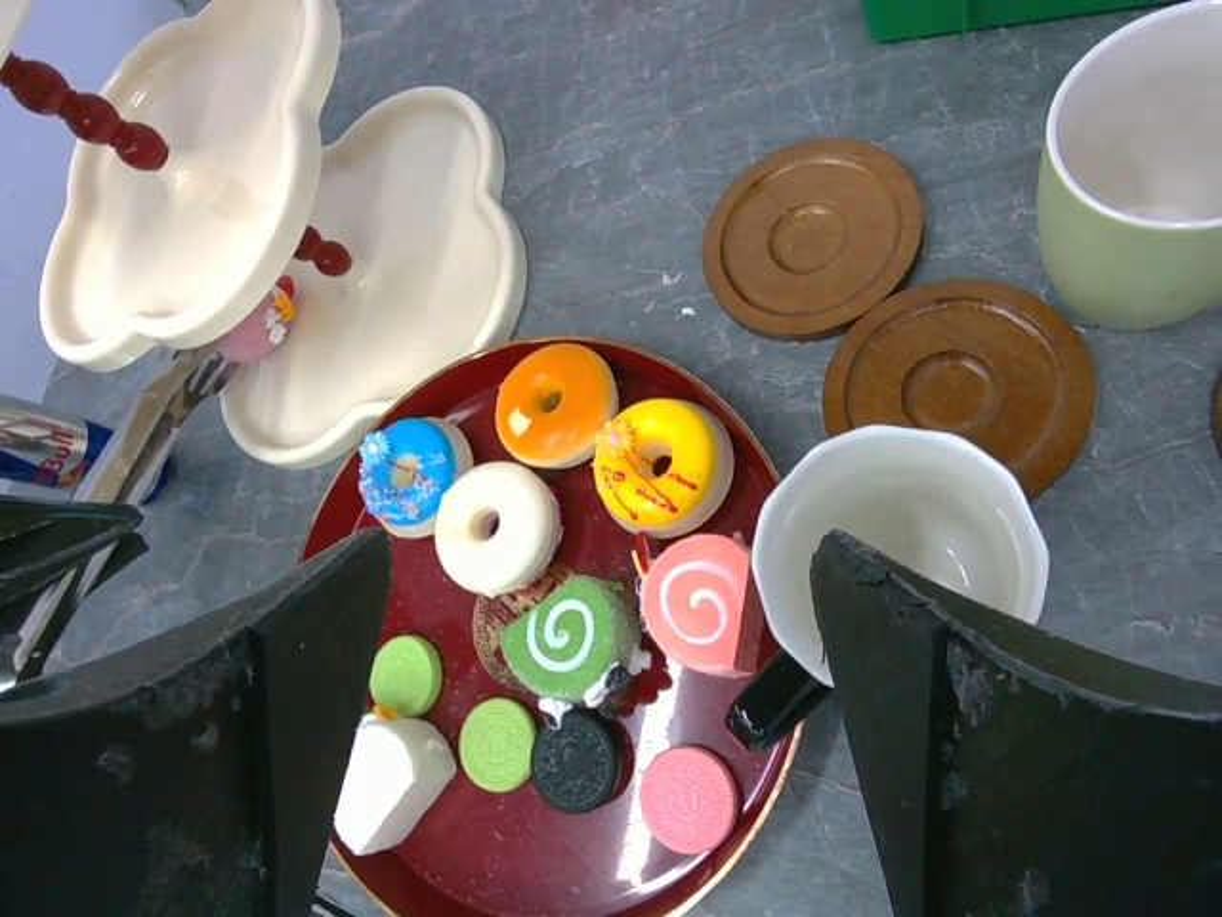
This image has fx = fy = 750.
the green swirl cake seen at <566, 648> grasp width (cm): 6.0
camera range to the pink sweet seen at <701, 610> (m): 0.319
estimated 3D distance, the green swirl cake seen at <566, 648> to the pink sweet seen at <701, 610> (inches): 2.6
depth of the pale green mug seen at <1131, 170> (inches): 11.9
